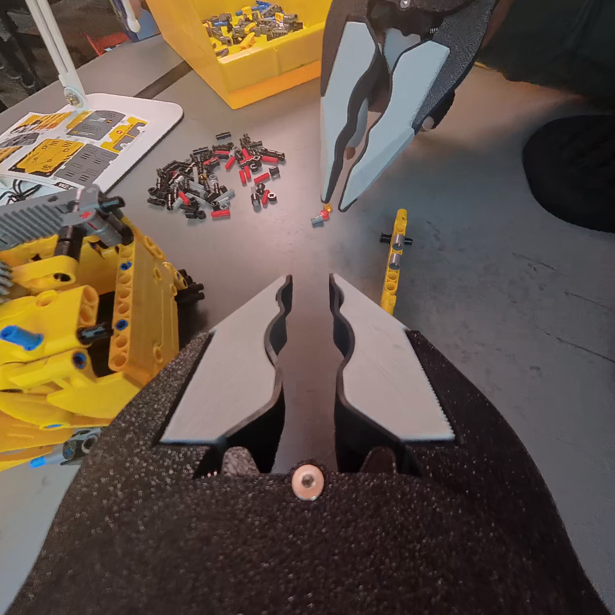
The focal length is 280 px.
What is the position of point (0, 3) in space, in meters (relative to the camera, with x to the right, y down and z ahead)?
(-1.197, -1.187, 1.112)

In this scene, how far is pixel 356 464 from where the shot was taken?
0.484 feet

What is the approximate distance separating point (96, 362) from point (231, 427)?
0.08 m

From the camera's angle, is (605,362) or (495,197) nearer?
(605,362)

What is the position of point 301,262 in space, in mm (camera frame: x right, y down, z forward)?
(-4, -35, 215)

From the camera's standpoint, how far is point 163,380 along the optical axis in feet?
0.26

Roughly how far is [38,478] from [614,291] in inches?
14.54

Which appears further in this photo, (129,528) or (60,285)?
(60,285)

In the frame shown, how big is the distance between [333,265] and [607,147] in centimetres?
23.8

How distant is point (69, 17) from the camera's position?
238.5 cm

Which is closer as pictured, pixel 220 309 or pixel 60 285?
pixel 60 285

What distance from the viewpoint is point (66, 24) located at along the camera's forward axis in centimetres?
230.5

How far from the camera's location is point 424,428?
6.5 centimetres

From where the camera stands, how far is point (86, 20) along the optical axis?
7.530ft

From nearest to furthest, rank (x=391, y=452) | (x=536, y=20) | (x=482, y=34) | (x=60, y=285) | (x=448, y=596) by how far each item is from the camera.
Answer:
(x=448, y=596) < (x=391, y=452) < (x=60, y=285) < (x=482, y=34) < (x=536, y=20)

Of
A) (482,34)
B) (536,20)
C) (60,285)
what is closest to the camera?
(60,285)

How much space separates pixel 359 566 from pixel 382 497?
0.035ft

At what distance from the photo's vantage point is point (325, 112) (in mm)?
182

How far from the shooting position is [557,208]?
0.678 ft

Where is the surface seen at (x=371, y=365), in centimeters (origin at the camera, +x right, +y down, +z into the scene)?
(1.9, 1.7, 8.2)

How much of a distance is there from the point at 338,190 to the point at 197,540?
0.25m

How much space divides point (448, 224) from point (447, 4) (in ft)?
0.41

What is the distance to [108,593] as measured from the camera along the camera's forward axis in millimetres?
41
